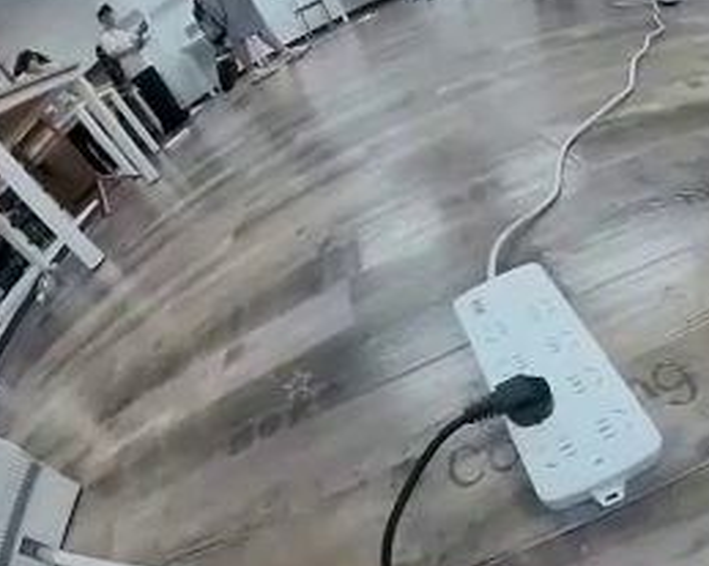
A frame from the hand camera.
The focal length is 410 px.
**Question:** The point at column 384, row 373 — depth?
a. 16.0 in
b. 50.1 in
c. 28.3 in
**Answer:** a

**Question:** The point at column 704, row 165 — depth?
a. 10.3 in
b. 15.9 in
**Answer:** b

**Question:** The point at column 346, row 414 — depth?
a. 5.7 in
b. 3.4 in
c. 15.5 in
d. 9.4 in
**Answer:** c

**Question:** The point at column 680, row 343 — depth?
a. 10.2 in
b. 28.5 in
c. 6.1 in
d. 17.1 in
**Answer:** a

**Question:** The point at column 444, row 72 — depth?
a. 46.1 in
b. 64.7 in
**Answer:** a

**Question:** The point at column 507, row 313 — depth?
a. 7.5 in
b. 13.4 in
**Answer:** b

